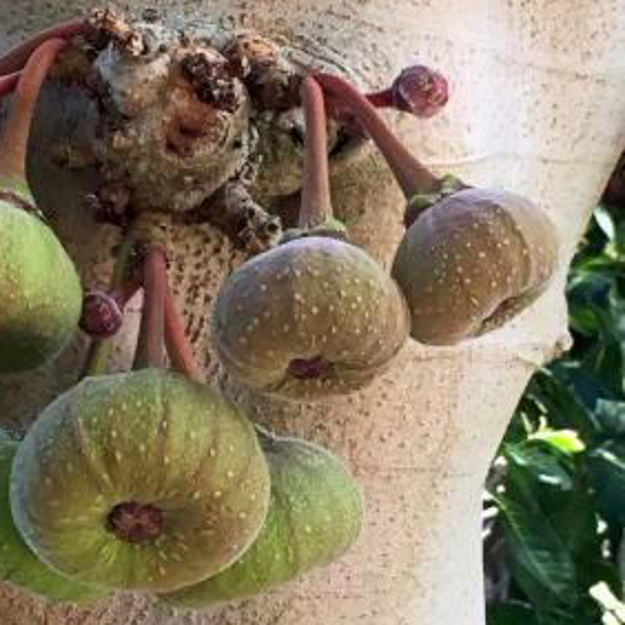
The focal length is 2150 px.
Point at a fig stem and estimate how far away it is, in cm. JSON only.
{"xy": [315, 156], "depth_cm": 46.3}
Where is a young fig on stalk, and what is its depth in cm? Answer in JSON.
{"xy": [140, 473], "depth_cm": 43.2}
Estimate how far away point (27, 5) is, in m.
0.525
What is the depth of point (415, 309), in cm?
45.1
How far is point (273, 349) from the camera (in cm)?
43.6
